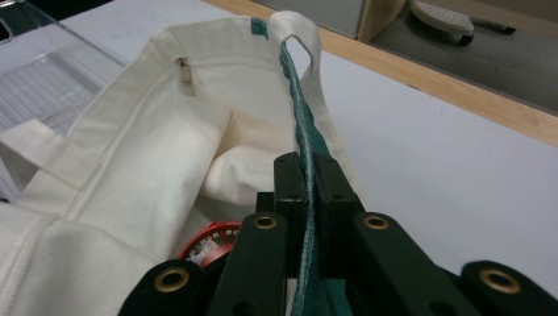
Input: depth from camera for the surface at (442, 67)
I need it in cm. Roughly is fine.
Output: 146 centimeters
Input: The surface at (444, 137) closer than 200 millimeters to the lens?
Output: no
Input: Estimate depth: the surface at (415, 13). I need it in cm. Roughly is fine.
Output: 167 centimeters
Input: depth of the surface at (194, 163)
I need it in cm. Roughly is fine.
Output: 23 centimeters
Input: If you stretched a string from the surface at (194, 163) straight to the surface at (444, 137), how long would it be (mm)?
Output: 278 millimeters
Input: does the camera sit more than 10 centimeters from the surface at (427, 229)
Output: yes
